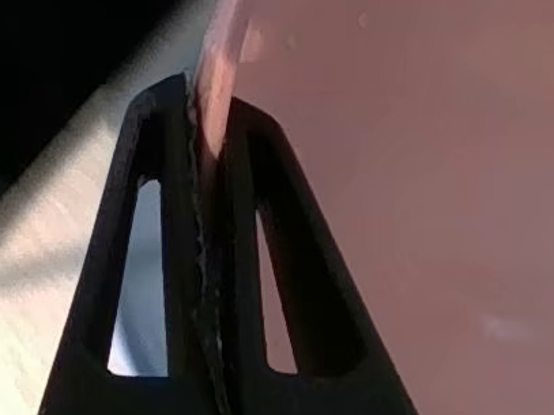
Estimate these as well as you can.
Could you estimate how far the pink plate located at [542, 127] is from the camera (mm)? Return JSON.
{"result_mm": 198}
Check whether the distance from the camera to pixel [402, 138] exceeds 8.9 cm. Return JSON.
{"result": true}
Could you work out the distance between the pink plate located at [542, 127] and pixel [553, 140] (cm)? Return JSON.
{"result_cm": 0.5}
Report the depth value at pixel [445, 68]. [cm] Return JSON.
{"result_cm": 17.8}
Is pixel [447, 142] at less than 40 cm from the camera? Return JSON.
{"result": true}
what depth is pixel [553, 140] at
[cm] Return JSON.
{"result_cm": 20.1}
